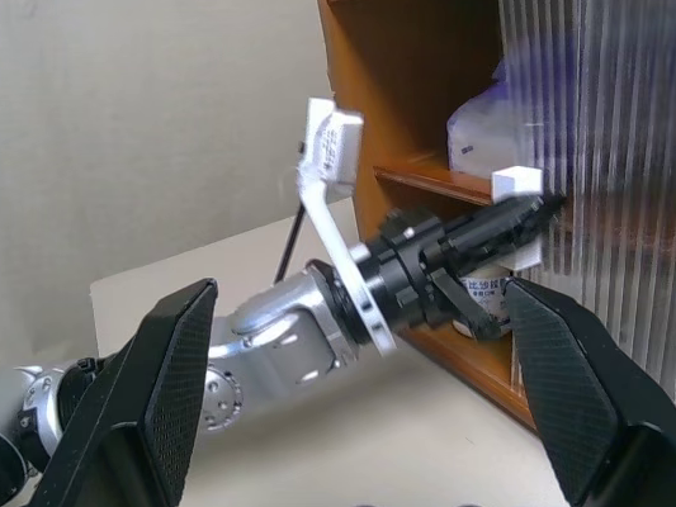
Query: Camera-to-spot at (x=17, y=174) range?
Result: 74.3 centimetres
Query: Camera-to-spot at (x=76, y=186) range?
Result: 78.2 centimetres
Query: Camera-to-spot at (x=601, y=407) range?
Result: 7.2 centimetres
